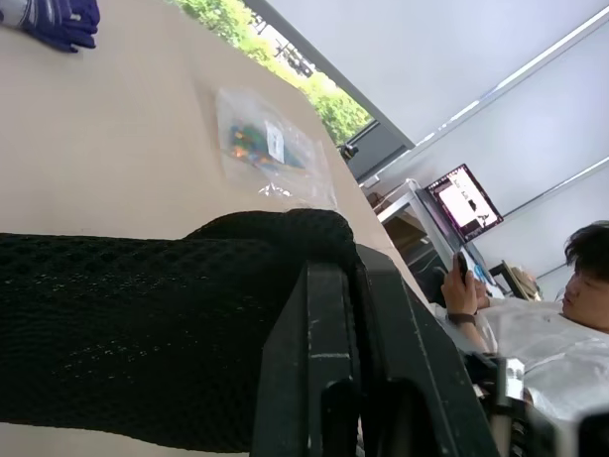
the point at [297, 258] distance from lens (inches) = 3.6
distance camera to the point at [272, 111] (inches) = 20.5
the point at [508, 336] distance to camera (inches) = 36.8
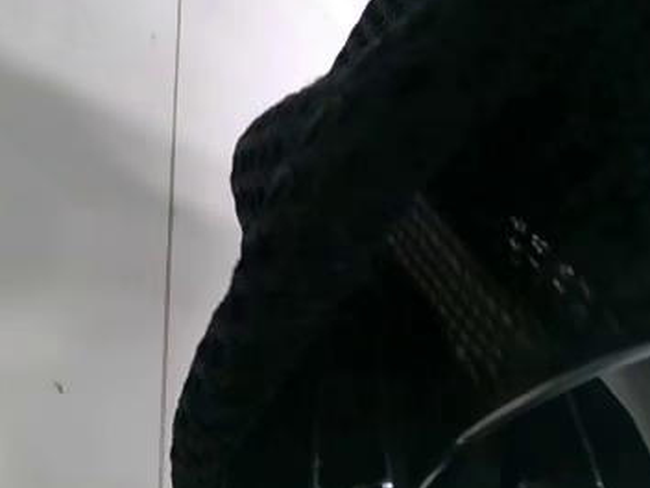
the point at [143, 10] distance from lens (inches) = 8.8
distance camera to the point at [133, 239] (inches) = 8.1
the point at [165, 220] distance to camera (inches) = 8.7
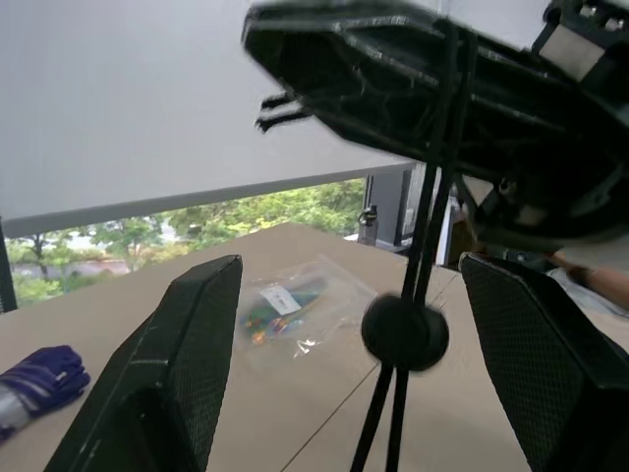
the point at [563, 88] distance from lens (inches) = 3.3
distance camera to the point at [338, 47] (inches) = 2.9
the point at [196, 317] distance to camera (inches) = 2.7
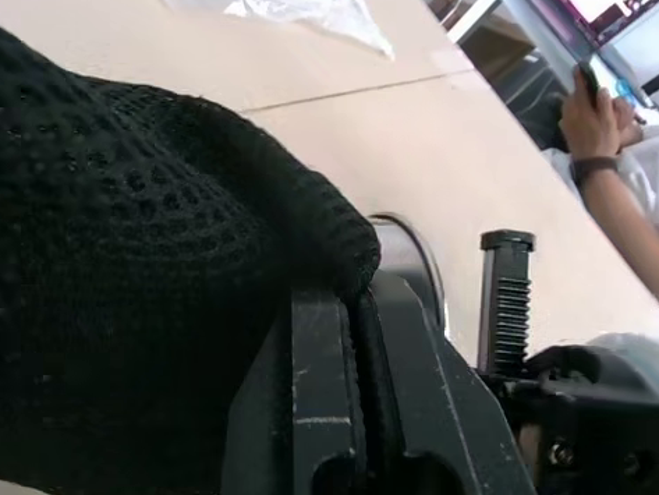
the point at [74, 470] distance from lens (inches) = 3.6
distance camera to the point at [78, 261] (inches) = 2.9
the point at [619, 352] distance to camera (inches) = 5.3
